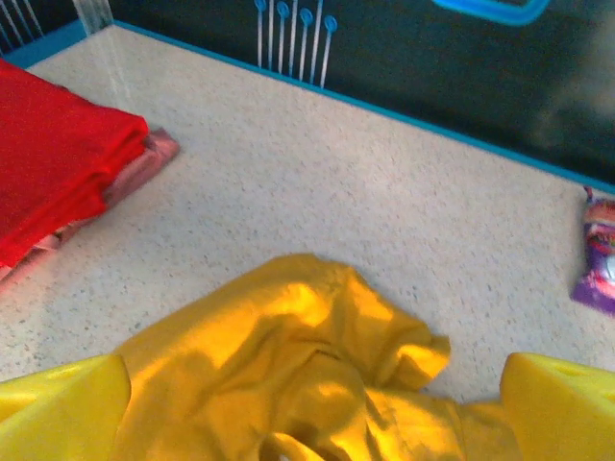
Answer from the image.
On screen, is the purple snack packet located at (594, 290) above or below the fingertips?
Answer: In the picture, the purple snack packet located at (594, 290) is above the fingertips.
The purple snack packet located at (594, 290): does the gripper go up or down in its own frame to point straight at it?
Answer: For pointing at the purple snack packet located at (594, 290), the required vertical shift in gripper coordinates is down.
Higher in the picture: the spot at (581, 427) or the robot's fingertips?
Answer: In the picture, the robot's fingertips appear higher than the spot at (581, 427).
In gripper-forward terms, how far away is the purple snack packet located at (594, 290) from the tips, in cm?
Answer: I'd say 23.6 cm.
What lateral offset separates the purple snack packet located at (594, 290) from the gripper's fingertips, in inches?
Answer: Roughly 10.9 in right for the purple snack packet located at (594, 290).
